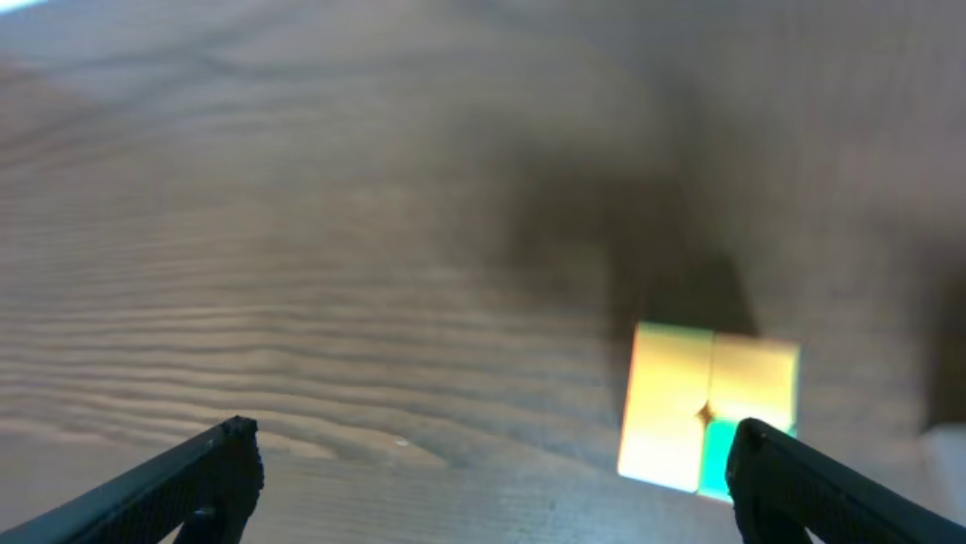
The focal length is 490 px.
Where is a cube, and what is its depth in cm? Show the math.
Pixel: (713, 378)
Edge pixels: (698, 493), (721, 334)
Apparent size = √((721 - 698)² + (493 - 334)²) = 161 px
True size ≈ 5.0 cm
Depth = focal length × true size / apparent size = 490 × 5.0 / 161 = 15.2 cm
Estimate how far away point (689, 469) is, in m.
0.153
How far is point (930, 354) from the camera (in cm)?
18.1
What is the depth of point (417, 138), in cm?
26.8
